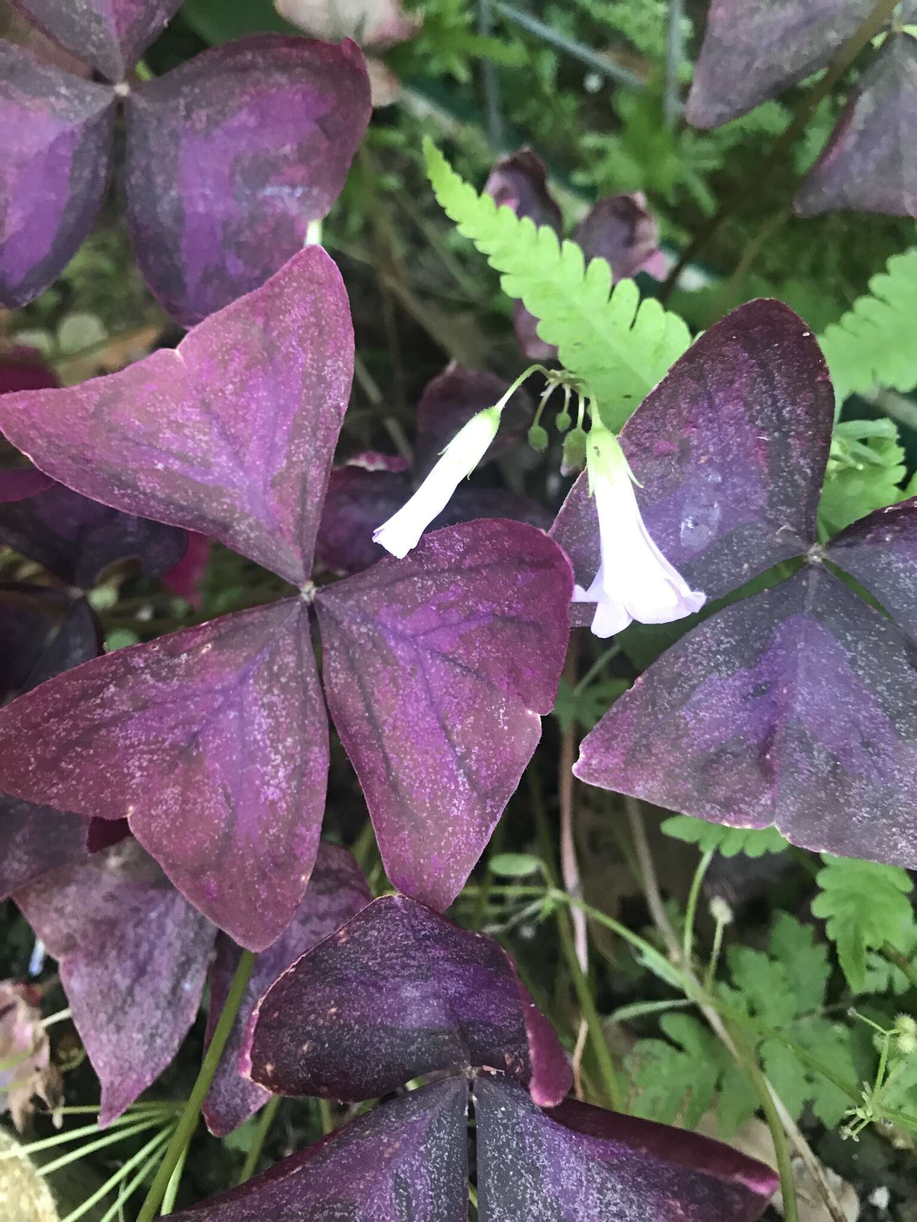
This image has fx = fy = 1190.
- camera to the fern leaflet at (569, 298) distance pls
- About 0.149 metres
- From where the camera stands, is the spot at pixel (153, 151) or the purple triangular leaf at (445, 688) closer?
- The purple triangular leaf at (445, 688)
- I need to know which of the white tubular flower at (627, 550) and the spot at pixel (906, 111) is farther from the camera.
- The spot at pixel (906, 111)
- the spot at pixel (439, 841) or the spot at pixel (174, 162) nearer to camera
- The spot at pixel (439, 841)
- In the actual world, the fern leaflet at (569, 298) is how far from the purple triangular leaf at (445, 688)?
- About 0.051 metres
